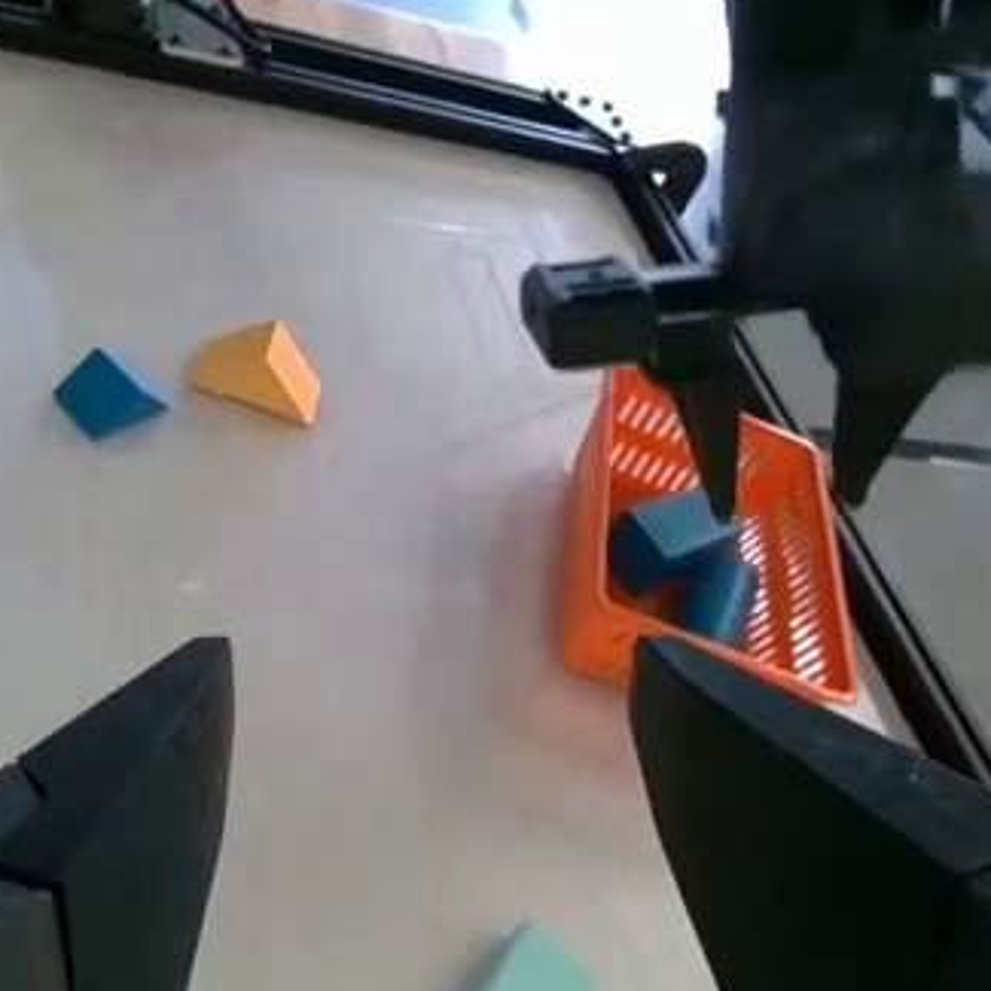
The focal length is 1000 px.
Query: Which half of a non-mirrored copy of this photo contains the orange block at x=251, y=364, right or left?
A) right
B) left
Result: B
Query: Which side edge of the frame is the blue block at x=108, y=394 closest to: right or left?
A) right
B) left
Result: B
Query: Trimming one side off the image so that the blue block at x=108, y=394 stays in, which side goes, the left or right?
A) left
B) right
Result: B
